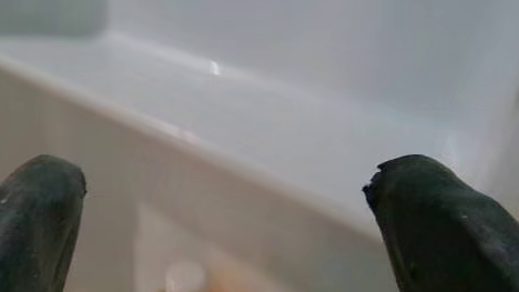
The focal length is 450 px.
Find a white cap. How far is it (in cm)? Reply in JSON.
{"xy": [186, 279], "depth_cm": 30.3}
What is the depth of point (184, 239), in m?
0.33
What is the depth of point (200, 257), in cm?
32.3
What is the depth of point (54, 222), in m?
0.08
